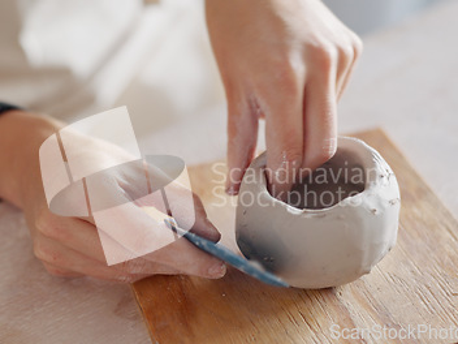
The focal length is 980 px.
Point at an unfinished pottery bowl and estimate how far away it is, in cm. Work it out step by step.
Pixel: (322, 219)
Edge pixels: (238, 245), (398, 193)
Size in the image = √((398 − 238)² + (245 − 193)²) = 168 px
Real size ≈ 9.0 cm
Depth = focal length × real size ÷ size in the image = 980 × 9.0 ÷ 168 = 52.5 cm
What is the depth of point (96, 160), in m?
0.562
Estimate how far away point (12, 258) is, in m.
0.609
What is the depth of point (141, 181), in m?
0.560
